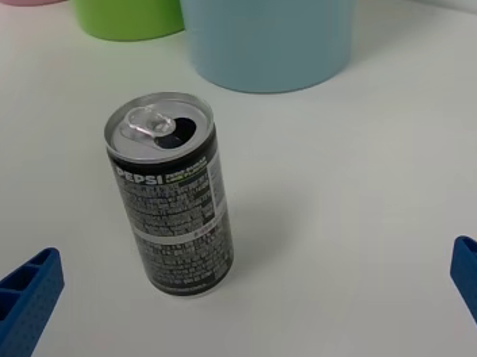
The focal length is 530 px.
- What's your best estimate of how long the can is, in cm?
- 11.2 cm
- Does a 2.2 cm opening suffice to grasp the can across its width?
- no
- What's the distance to the can from the camera position, in cm?
- 24.3 cm
